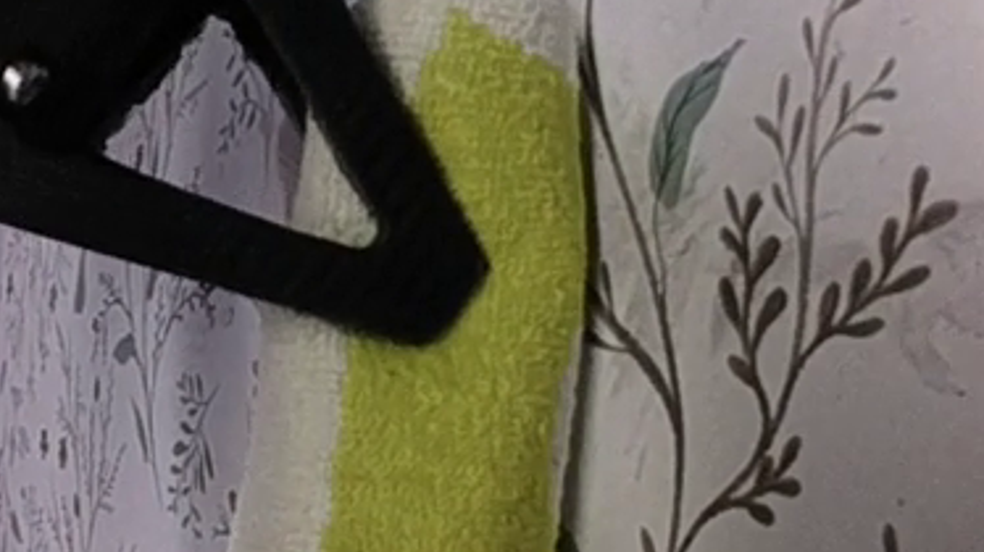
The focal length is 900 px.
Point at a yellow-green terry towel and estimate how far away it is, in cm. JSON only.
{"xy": [398, 500], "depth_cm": 11.1}
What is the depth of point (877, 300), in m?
0.106
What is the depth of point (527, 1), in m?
0.135
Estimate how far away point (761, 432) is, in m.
0.116
